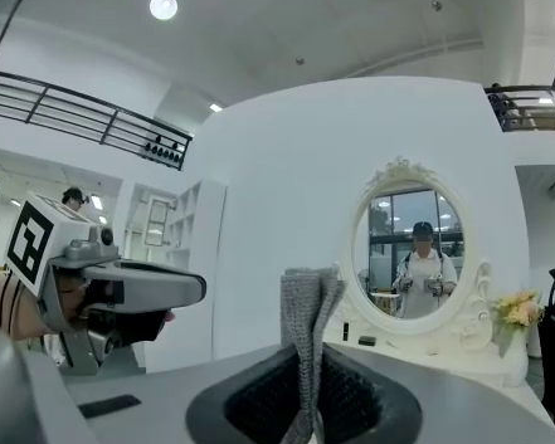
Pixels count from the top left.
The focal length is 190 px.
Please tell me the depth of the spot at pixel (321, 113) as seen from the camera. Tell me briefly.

1.171m or so.

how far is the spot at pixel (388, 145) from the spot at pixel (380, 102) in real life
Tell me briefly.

That's roughly 0.312m.

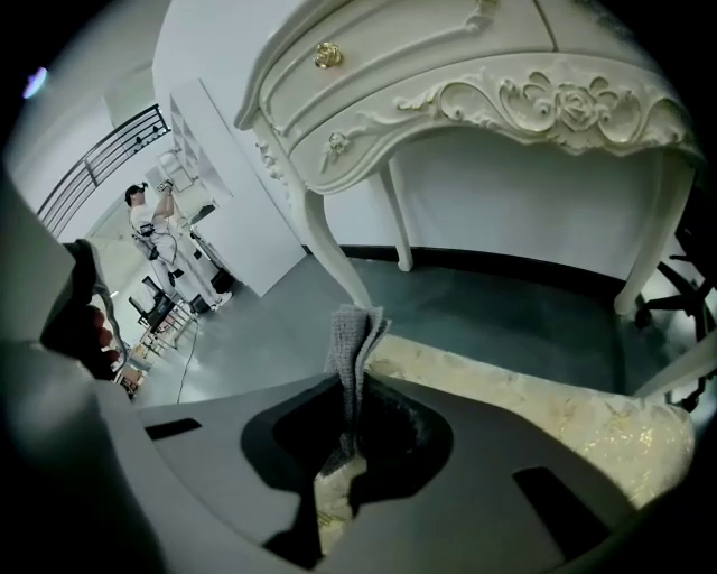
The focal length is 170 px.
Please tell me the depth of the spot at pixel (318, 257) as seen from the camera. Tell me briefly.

0.451m or so.

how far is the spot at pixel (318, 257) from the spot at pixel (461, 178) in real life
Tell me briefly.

That's roughly 0.529m.

